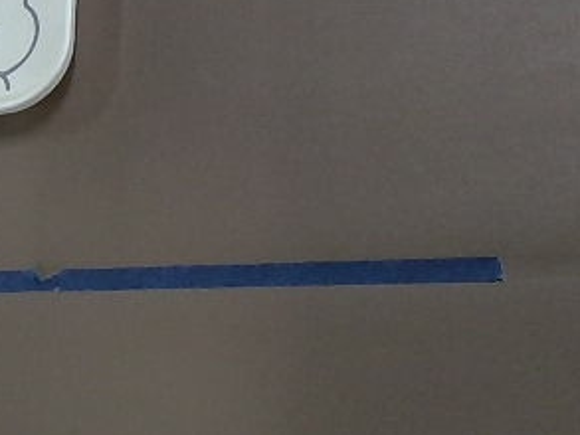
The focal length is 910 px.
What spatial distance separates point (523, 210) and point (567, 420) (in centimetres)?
8.1

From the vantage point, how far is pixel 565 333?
358 mm

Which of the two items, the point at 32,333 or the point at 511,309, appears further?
the point at 32,333

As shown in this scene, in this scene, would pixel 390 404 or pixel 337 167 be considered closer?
pixel 390 404

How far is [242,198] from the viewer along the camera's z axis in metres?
0.391

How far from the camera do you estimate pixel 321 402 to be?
36.7cm

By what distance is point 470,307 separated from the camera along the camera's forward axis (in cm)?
36.5

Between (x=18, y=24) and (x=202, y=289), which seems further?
(x=18, y=24)

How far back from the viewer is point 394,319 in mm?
369

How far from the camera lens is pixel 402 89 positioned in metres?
0.389

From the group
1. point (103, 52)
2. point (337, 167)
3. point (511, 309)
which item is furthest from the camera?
point (103, 52)

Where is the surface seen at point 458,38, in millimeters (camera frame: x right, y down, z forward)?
(71, -76, 389)

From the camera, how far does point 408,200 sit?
378mm

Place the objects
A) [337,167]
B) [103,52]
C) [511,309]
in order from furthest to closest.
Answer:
1. [103,52]
2. [337,167]
3. [511,309]

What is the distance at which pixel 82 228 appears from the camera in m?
0.400

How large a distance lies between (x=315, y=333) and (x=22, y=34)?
0.197 metres

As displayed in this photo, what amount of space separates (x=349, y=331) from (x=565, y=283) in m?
0.085

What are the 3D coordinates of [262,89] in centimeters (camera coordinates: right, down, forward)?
(-1.2, -5.6, 40.0)

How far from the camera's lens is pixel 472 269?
36.8cm

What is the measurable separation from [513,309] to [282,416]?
0.100 m

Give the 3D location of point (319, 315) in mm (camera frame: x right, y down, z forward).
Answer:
(12, 40, 375)

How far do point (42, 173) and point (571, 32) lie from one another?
0.236 m
